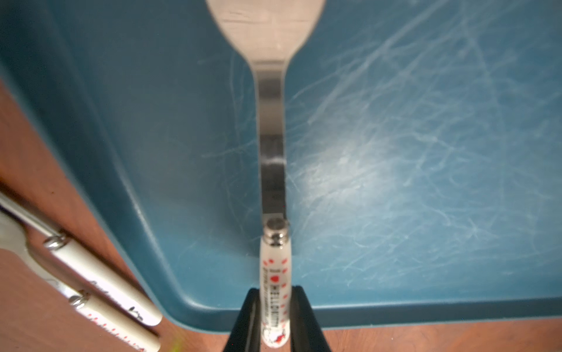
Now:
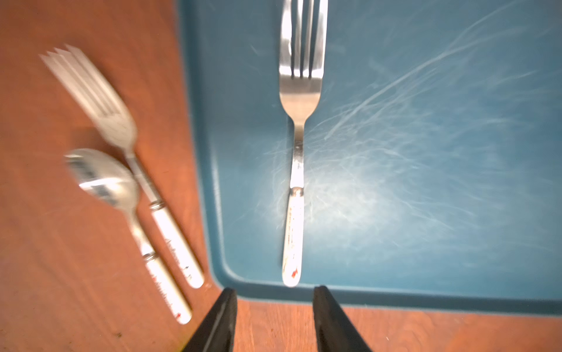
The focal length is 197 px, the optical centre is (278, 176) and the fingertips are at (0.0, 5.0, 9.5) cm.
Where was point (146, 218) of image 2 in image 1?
[48, 257]
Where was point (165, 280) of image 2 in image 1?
[110, 322]
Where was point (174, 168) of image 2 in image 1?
[62, 187]
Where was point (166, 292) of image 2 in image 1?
[117, 331]
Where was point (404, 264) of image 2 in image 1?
[422, 278]
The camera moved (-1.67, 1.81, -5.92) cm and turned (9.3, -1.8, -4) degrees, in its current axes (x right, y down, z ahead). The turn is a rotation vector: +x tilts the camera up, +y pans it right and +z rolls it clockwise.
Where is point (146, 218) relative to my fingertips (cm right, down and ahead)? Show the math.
Same point in image 1: (48, 257)
Lens distortion: small
Without the rotation = (48, 257) rotated by (-9.3, 1.8, 4) degrees = (39, 276)
Disparity in x = 39 - 146 = -107 px
Pixels from centre = 39 - 278 = -239 px
Depth = (focal length * move right - pixels from centre * move ahead) / disparity = (197 * (-1.67) - (-239) * (-5.92)) / (-107) = (-328.99 - 1414.88) / (-107) = -1743.87 / (-107) = 16.3 cm
Right of the camera ~ -11.0 cm
Down from the camera ~ 3.2 cm
From the fingertips = (right, down, depth) - fingertips = (-11.0, 3.2, 16.3) - (0.0, 5.0, 9.5) = (-11.0, -1.8, 6.8) cm
Is that point where the fingertips would close? no
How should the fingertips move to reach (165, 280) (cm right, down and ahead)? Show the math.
Same point in image 1: (110, 322)
Lens distortion: small
Without the rotation = (110, 322) rotated by (-9.3, 1.8, 4) degrees = (86, 359)
Disparity in x = 86 - 165 = -79 px
Pixels from centre = 86 - 278 = -192 px
Depth = (focal length * move right - pixels from centre * move ahead) / disparity = (197 * (-1.67) - (-192) * (-5.92)) / (-79) = (-328.99 - 1136.64) / (-79) = -1465.63 / (-79) = 18.6 cm
Right of the camera ~ -10.7 cm
Down from the camera ~ 9.2 cm
From the fingertips = (right, down, depth) - fingertips = (-10.7, 9.2, 18.6) - (0.0, 5.0, 9.5) = (-10.7, 4.2, 9.1) cm
Is that point where the fingertips would close? no
